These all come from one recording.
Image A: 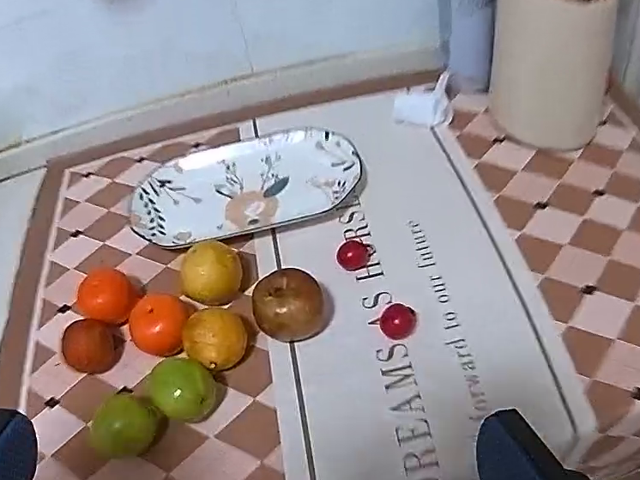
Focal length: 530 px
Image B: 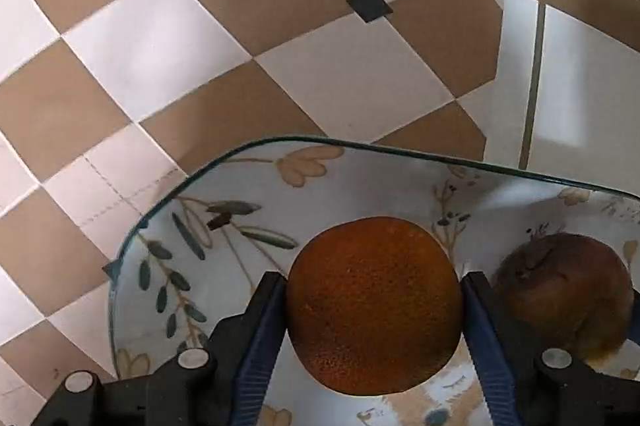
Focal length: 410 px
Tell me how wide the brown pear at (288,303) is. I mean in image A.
6.7 centimeters
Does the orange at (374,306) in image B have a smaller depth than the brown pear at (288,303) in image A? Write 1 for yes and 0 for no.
1
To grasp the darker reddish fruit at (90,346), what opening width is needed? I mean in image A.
6.2 centimeters
